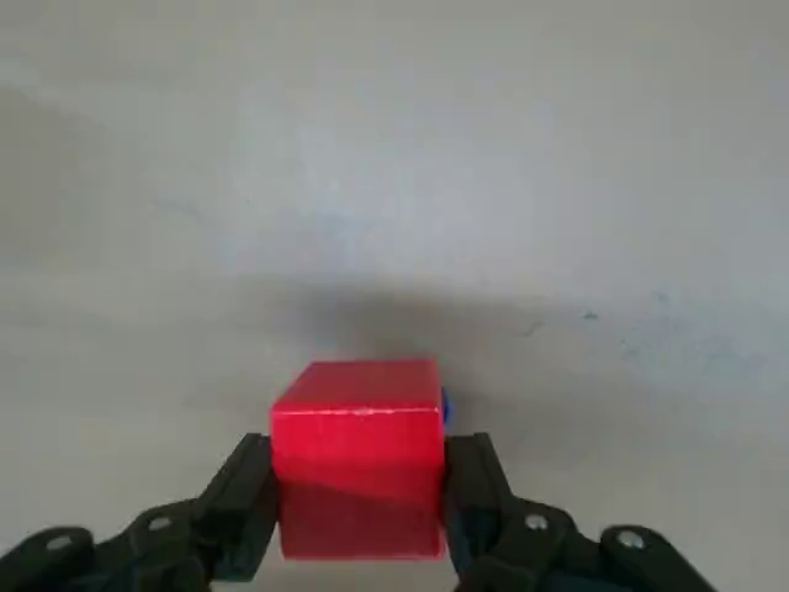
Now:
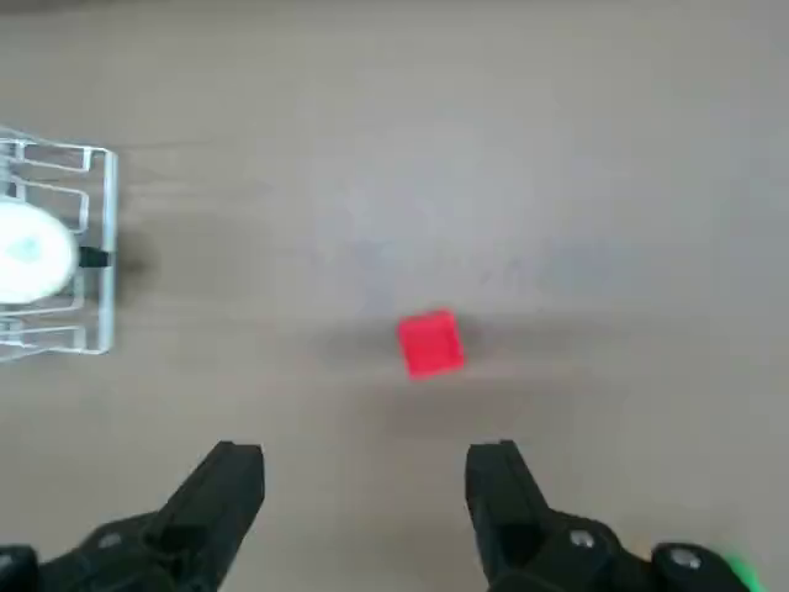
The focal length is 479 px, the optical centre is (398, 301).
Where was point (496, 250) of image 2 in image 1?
[561, 286]
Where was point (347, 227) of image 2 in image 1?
[288, 179]
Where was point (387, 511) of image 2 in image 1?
out of view
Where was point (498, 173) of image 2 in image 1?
[600, 139]
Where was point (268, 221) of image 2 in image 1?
[138, 133]
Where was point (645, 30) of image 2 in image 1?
out of view
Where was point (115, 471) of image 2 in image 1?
out of view
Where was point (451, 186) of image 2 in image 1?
[506, 145]
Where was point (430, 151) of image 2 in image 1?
[481, 66]
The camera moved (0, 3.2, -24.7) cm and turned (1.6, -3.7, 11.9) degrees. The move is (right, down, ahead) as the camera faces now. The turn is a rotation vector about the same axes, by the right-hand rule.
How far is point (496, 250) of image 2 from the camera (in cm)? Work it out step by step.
Match in image 1: (561, 286)
Lens distortion: small
Without the rotation = (561, 286) rotated by (-1.6, 3.7, -11.9) degrees = (590, 262)
Parallax in x = 590 - 496 = 94 px
Pixels from centre = 590 - 398 = 192 px
Depth = (focal length · move right - pixels from centre · move ahead) / parallax = (479 · 0 - 192 · (-24.7)) / 94 = (0 - (-4742.4)) / 94 = 4742.4 / 94 = 50.5 cm
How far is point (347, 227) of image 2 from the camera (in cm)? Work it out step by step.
Match in image 1: (288, 179)
Lens distortion: small
Without the rotation = (288, 179) rotated by (-1.6, 3.7, -11.9) degrees = (300, 216)
Parallax in x = 300 - 347 = -47 px
Pixels from centre = 300 - 398 = -98 px
Depth = (focal length · move right - pixels from centre · move ahead) / parallax = (479 · 0 - (-98) · (-24.7)) / (-47) = (0 - 2420.6) / (-47) = -2420.6 / (-47) = 51.5 cm
